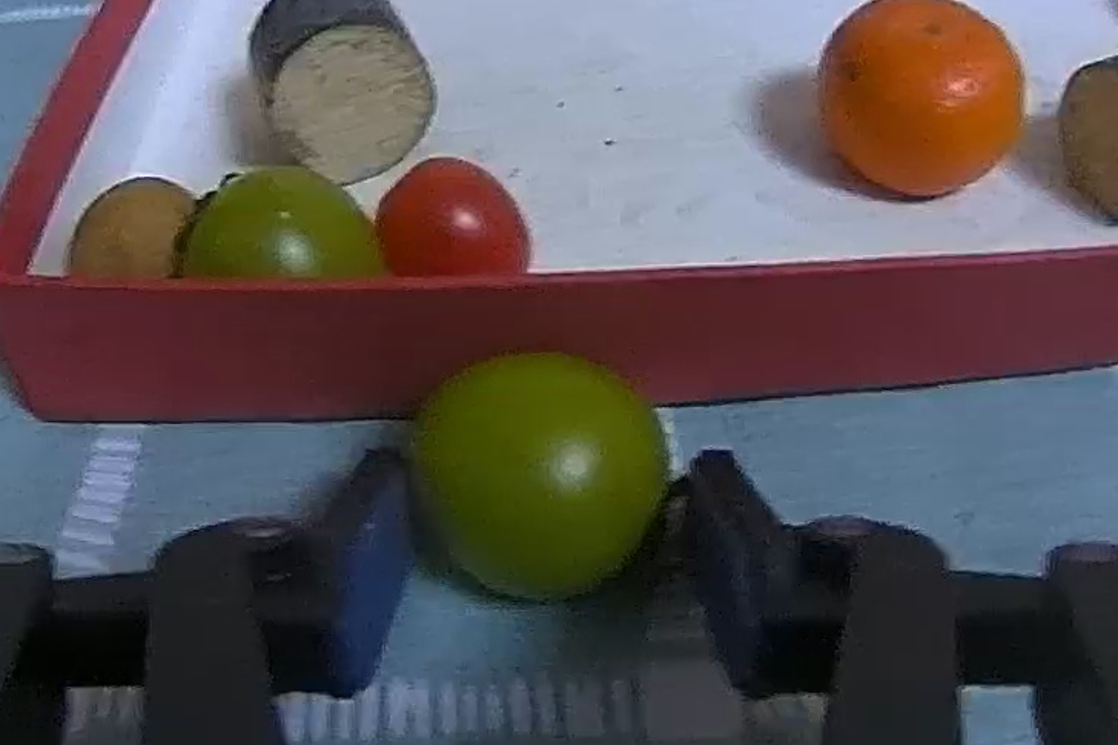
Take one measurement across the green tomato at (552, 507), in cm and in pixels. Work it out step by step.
Actual size ≈ 3.3 cm
Endpoints: (512, 354), (576, 595)
Size in the image = √((576 - 512)² + (595 - 354)²) = 249 px
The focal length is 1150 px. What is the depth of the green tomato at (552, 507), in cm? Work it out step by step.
Depth = focal length · actual size / size in the image = 1150 · 3.3 / 249 = 15.2 cm
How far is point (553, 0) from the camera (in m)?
0.29
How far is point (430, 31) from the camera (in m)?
0.28
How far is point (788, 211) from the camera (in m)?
0.22
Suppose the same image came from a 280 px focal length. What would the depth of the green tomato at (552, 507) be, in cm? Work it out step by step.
Depth = focal length · actual size / size in the image = 280 · 3.3 / 249 = 3.7 cm
